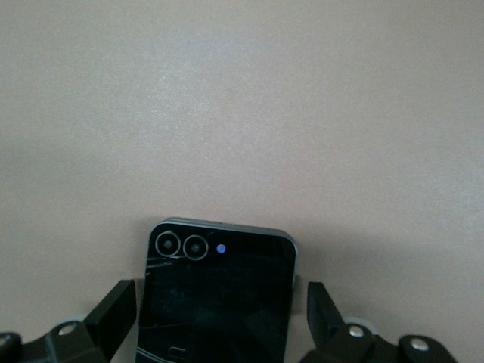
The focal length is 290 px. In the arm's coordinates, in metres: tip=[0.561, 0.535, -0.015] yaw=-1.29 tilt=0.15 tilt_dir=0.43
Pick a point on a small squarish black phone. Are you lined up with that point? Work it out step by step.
Small squarish black phone: at (228, 261)
Going straight down, the gripper lands at: (224, 289)
Error right in the picture ≈ 0.004 m
Error up in the picture ≈ 0.022 m
Picture right, in the arm's axes = (cos(yaw), sin(yaw)) = (cos(-1.29), sin(-1.29)) = (0.277, -0.961)
Picture up, in the arm's axes = (-sin(yaw), cos(yaw)) = (0.961, 0.277)
Move = error right × picture right + error up × picture up = 0.004 × (0.277, -0.961) + 0.022 × (0.961, 0.277) = (0.022, 0.002) m
Target = tip + move = (0.561, 0.535) + (0.022, 0.002) = (0.583, 0.537) m
Distance to move = √(0.022² + 0.002²) = 0.022 m
Lined up (within 0.02 m)? 0.022 ≥ 0.02, so no
